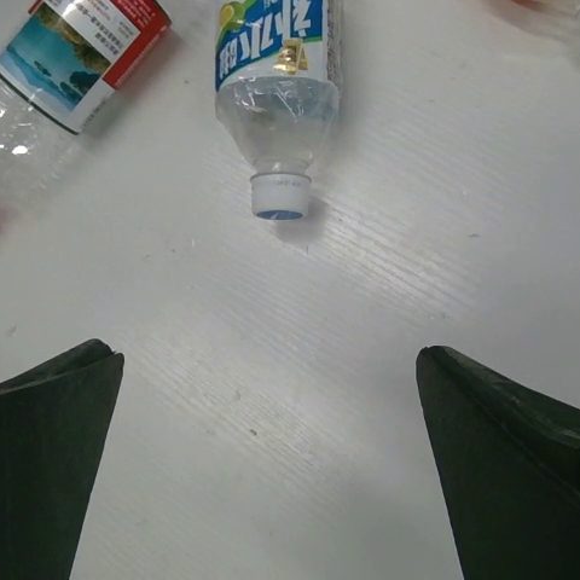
Prompt: If you extend the line from the red-capped bottle near (27, 104) through the blue-and-white-labelled bottle near (277, 86) beyond the blue-and-white-labelled bottle near (277, 86), does it keep heading left or right horizontally?
Response: Right

Prompt: If sunlight bounced off a mirror at the blue-and-white-labelled bottle near (277, 86) and landed on the red-capped bottle near (27, 104), which way in the frame would the reflected light travel, right or left?
Response: Left

